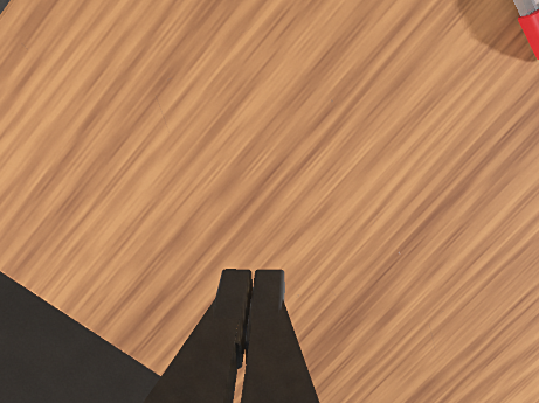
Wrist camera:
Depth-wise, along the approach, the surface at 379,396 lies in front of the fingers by 55 millimeters.
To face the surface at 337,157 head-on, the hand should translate 33 millimeters right and 12 millimeters up.
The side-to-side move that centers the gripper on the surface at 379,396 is 59 millimeters right.
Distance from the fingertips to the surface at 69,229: 113 millimeters.
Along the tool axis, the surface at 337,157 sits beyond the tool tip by 81 millimeters.
